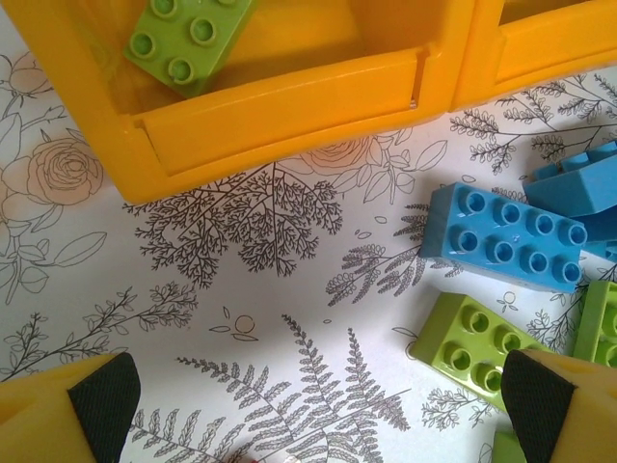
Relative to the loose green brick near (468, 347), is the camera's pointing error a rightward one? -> no
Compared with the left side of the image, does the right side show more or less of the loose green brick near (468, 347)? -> more
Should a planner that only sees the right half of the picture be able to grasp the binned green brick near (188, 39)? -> no
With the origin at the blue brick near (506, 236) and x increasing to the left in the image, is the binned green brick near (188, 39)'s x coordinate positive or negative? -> positive
